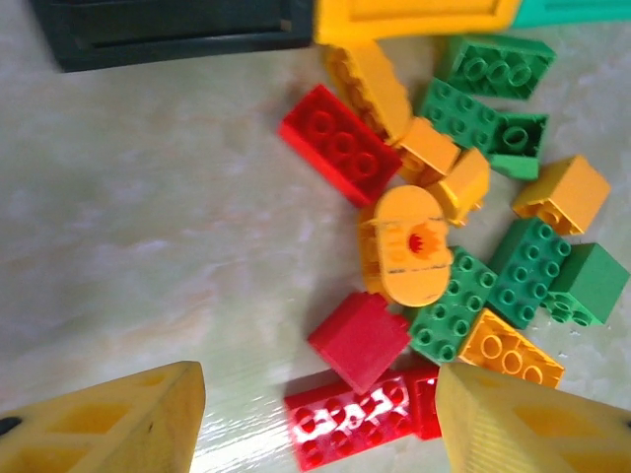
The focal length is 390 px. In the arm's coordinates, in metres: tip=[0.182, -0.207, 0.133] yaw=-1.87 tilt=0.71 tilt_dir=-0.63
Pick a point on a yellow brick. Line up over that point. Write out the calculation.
Yellow brick: pixel (570, 191)
Going straight down, the gripper lands at: (261, 323)
Error right in the image ≈ 0.177 m
Error up in the image ≈ 0.079 m
Image right, in the arm's axes = (cos(yaw), sin(yaw)) = (cos(-1.87), sin(-1.87)) = (-0.295, -0.956)
Image up, in the arm's axes = (-sin(yaw), cos(yaw)) = (0.956, -0.295)
Move = error right × image right + error up × image up = 0.177 × (-0.295, -0.956) + 0.079 × (0.956, -0.295) = (0.023, -0.193) m
Target = tip + move = (0.182, -0.207) + (0.023, -0.193) = (0.205, -0.400) m
Distance to move = √(0.023² + (-0.193)²) = 0.194 m
Lined up to begin with (within 0.02 m)? 0.194 ≥ 0.02, so no
